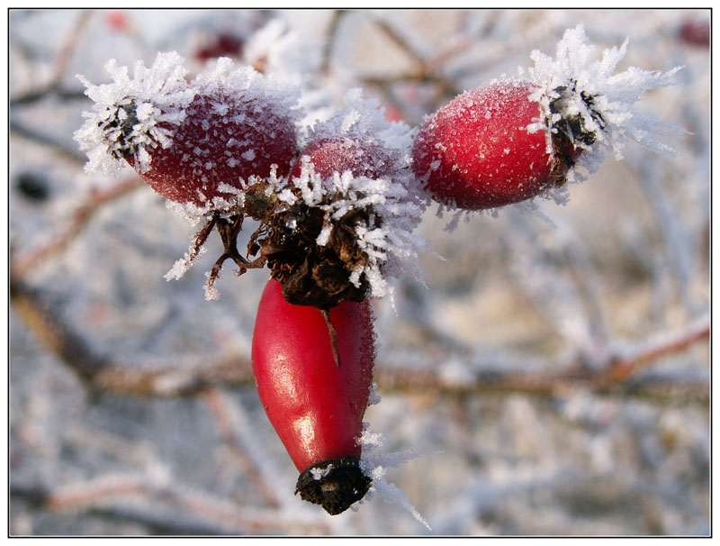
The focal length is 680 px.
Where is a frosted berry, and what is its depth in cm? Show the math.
Location: (317, 392)
Edge pixels: (277, 282), (338, 513)
Size in the image = sqrt((338 - 277)^2 + (513 - 282)^2) = 239 px
Physical size ≈ 1.9 cm
Depth = focal length * physical size / size in the image = 680 * 1.9 / 239 = 5.4 cm
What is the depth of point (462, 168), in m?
0.054
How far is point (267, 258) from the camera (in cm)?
5.3
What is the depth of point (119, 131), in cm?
5.1
